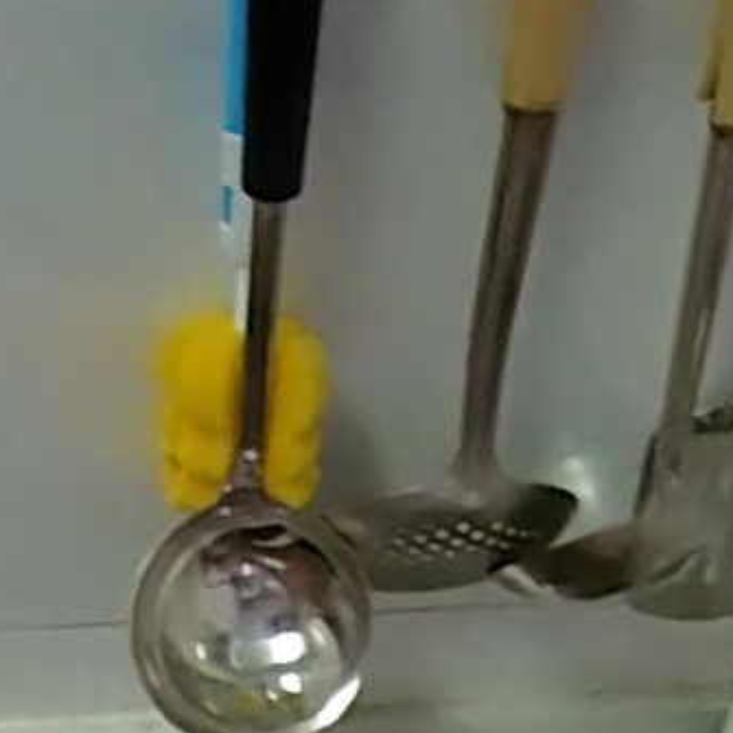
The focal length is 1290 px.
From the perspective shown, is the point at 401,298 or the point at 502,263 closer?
the point at 502,263

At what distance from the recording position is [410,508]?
470 mm

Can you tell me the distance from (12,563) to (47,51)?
0.762 ft

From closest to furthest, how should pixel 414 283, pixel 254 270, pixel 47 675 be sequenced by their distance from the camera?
1. pixel 254 270
2. pixel 414 283
3. pixel 47 675

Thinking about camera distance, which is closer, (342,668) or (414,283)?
(342,668)

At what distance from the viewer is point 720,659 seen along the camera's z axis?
2.172ft

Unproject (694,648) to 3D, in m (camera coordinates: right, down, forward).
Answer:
(0.159, 0.137, 0.655)

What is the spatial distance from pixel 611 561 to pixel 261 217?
7.68 inches

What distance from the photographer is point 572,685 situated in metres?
0.652

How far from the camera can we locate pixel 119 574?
55.8 cm

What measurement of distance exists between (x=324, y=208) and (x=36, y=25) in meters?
0.118

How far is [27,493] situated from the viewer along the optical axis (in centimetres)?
54.4

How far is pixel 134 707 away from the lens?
0.601 metres

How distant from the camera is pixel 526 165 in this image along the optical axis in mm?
409

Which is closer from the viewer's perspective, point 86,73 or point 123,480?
point 86,73

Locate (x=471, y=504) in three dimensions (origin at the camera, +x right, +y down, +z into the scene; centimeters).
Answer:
(3.7, 4.9, 47.3)

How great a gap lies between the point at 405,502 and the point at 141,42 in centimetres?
18.7

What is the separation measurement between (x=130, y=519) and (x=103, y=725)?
4.46 inches

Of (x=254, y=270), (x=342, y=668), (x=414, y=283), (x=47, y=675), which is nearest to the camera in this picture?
(x=254, y=270)

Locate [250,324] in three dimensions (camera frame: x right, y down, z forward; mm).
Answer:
(-39, -14, 428)

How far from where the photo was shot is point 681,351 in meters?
0.452

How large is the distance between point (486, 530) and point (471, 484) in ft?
0.071

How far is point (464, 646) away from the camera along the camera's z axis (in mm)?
623
